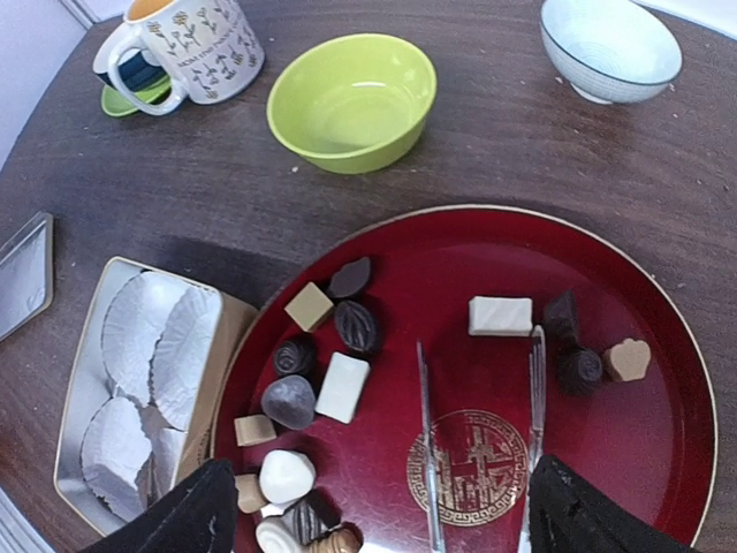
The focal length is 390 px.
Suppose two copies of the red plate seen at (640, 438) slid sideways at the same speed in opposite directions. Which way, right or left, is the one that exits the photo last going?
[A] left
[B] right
A
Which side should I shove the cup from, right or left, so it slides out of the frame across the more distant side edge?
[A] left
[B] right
A
